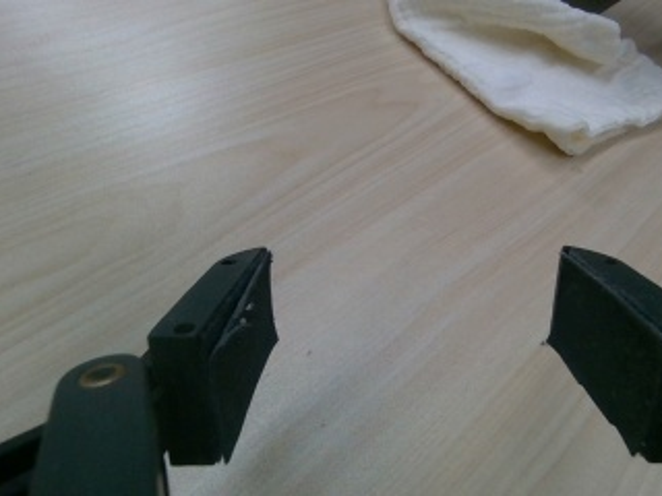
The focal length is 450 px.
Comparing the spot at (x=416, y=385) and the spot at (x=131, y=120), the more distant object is the spot at (x=131, y=120).
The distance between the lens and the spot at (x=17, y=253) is seventeen centimetres.
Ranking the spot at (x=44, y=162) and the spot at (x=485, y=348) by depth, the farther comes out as the spot at (x=44, y=162).
